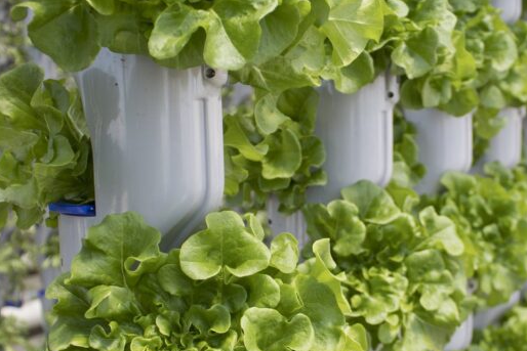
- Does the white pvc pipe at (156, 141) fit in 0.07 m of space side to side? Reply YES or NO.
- NO
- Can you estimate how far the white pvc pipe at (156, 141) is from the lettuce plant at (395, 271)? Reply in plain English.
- The distance of the lettuce plant at (395, 271) from the white pvc pipe at (156, 141) is about 0.39 m.
